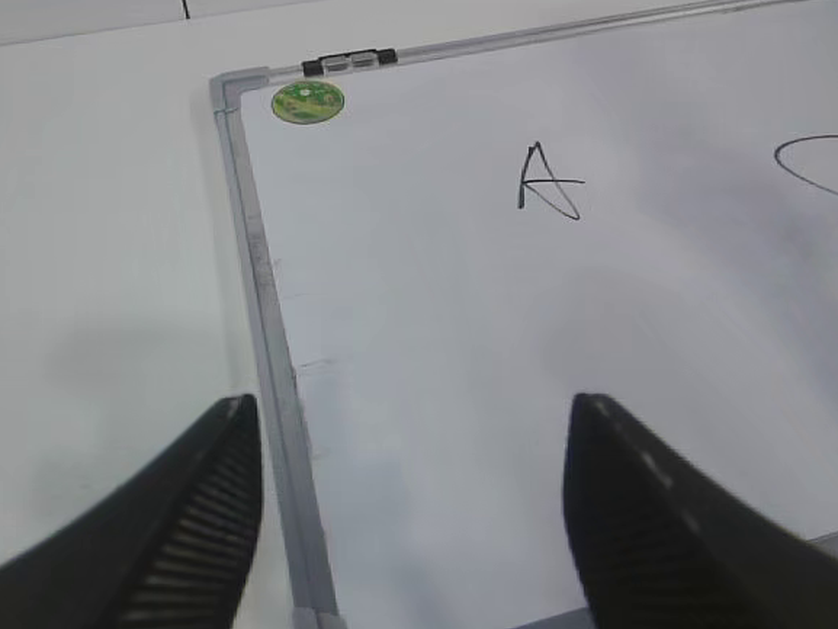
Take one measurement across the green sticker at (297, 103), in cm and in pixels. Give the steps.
Actual size: about 5.5 cm
Edges: (272, 103), (343, 103)
Size in the image = 343 - 272 = 71 px
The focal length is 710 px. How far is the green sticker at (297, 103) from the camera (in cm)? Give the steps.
Distance = focal length * actual size / size in the image = 710 * 5.5 / 71 = 55.0 cm
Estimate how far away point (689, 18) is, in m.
0.622
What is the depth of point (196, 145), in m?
0.523
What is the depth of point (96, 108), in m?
0.558
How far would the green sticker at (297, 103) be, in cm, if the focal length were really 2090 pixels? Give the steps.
Distance = focal length * actual size / size in the image = 2090 * 5.5 / 71 = 161.9 cm
